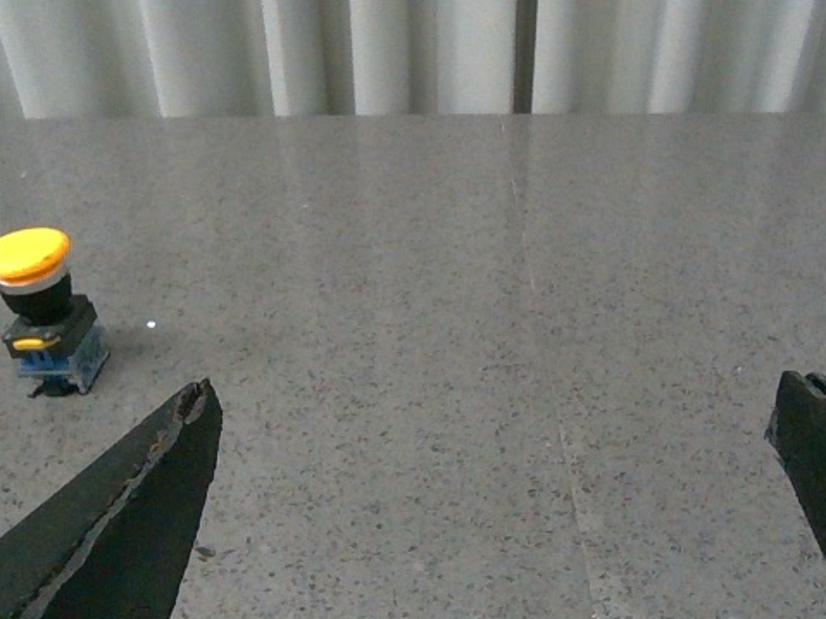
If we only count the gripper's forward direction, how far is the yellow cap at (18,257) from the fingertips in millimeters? around 187 mm
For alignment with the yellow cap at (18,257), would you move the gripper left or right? left
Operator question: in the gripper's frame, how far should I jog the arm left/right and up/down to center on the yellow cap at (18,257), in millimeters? left 190 mm, down 90 mm
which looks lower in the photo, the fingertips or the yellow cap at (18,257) the fingertips
